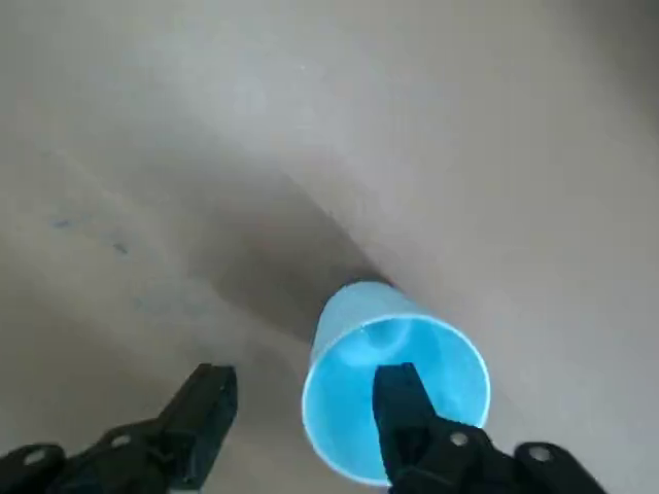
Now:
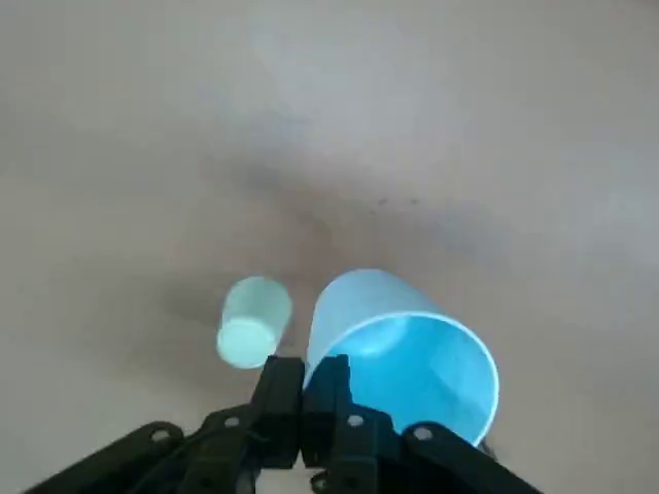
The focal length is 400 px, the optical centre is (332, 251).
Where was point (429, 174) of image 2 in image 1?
[168, 207]
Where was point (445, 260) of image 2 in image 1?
[154, 371]
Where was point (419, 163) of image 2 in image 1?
[155, 180]
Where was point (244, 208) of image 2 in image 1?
out of view
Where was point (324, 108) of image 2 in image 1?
out of view
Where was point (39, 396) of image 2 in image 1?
out of view
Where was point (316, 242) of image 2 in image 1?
out of view
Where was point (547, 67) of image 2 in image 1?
[422, 110]
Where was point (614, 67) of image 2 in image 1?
[523, 159]
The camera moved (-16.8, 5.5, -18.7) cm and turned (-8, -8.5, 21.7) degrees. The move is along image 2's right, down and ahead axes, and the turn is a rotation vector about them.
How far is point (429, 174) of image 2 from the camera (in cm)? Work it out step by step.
In image 1: (168, 207)
Lens distortion: small
Corrected for the turn = (168, 207) rotated by (8, 8.5, -21.7) degrees = (216, 206)
Disparity in x = 216 − 429 = -213 px
Pixels from centre = 216 − 332 = -116 px
Depth = (focal length × move right − pixels from centre × move ahead) ÷ disparity = (400 × (-16.8) − (-116) × (-18.7)) ÷ (-213) = (-6720 − 2169.2) ÷ (-213) = -8889.2 ÷ (-213) = 41.7 cm
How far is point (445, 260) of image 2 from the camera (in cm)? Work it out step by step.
In image 1: (154, 371)
Lens distortion: small
Corrected for the turn = (154, 371) rotated by (8, 8.5, -21.7) degrees = (267, 351)
Disparity in x = 267 − 445 = -178 px
Pixels from centre = 267 − 332 = -65 px
Depth = (focal length × move right − pixels from centre × move ahead) ÷ disparity = (400 × (-16.8) − (-65) × (-18.7)) ÷ (-178) = (-6720 − 1215.5) ÷ (-178) = -7935.5 ÷ (-178) = 44.6 cm
